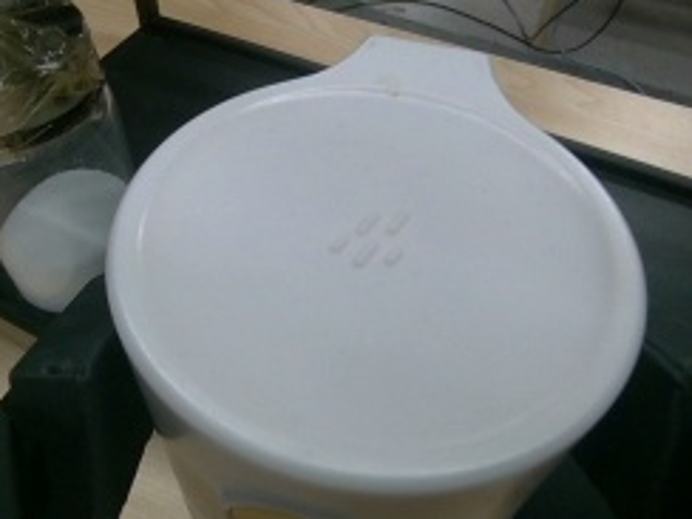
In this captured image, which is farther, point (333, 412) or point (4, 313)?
point (4, 313)

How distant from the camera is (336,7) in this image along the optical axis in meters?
1.612

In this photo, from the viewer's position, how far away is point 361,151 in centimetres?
6.5

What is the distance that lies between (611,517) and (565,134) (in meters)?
0.206

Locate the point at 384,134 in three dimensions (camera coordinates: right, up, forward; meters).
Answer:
(0.004, 0.013, 0.067)

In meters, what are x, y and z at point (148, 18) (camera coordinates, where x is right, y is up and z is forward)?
(-0.115, 0.141, 0.352)

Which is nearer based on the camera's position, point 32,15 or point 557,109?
point 32,15

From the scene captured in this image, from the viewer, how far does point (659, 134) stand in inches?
13.60

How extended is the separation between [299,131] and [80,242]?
165 millimetres

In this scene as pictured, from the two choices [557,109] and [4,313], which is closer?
[4,313]

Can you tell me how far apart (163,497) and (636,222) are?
22.6 centimetres

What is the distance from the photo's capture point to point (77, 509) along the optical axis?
0.213 ft

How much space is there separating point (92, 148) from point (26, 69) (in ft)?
0.111

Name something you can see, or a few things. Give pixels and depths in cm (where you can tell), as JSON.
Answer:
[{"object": "glass jar", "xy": [15, 137]}, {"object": "white-lidded jar", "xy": [378, 350], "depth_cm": 5.1}]

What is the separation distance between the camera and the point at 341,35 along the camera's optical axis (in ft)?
1.270

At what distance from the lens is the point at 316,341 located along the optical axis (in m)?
0.051

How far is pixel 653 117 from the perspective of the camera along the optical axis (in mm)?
354

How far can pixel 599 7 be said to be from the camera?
168.8 centimetres
